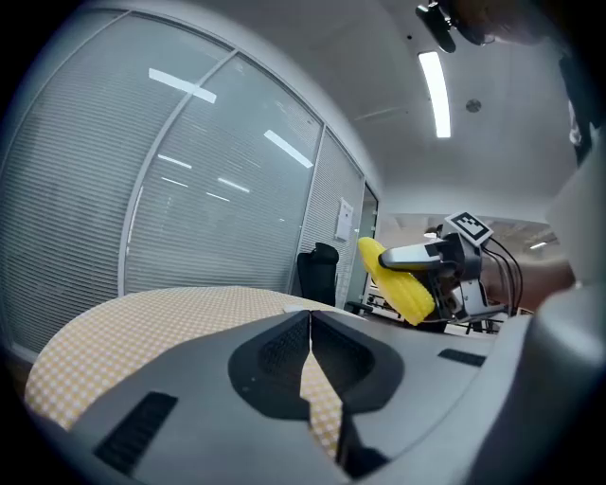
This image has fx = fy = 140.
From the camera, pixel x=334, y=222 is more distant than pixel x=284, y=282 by 43 centimeters.
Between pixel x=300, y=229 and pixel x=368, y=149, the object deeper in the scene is pixel x=368, y=149.
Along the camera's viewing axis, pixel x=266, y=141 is 87 centimeters out.
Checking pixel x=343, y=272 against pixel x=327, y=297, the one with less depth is pixel x=327, y=297.
